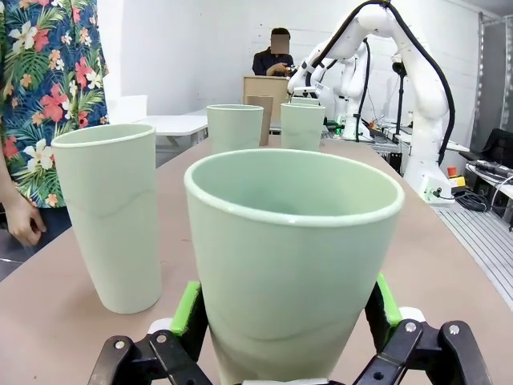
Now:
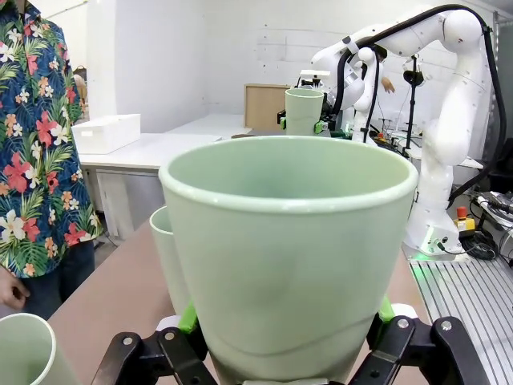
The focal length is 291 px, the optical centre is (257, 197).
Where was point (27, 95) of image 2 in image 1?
[70, 39]
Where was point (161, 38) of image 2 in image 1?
[163, 31]
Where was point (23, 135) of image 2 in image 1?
[64, 70]
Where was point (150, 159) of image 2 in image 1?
[160, 129]
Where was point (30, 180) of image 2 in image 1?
[65, 111]
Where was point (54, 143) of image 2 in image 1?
[88, 86]
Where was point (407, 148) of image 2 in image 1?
[397, 134]
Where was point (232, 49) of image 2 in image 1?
[228, 46]
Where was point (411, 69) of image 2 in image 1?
[399, 61]
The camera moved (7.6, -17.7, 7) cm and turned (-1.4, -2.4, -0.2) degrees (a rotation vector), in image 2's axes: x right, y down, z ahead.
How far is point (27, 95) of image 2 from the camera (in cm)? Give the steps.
Same point in image 1: (70, 39)
Lens distortion: too large to triangulate
Depth by eye ≈ 47.4 cm
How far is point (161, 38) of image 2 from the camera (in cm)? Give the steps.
Same point in image 1: (163, 31)
Lens distortion: too large to triangulate
Depth by eye ≈ 212.2 cm
